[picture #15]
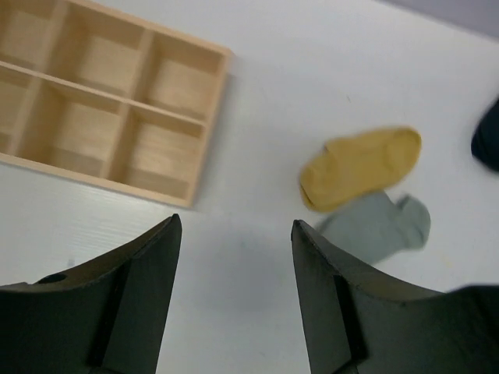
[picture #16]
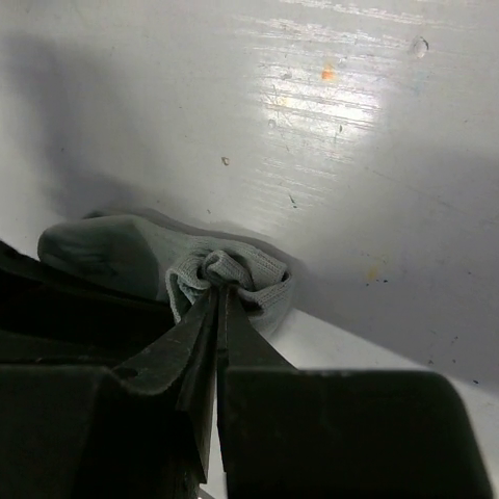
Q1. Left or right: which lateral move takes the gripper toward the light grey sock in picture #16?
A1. left

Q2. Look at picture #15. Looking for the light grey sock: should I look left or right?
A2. right

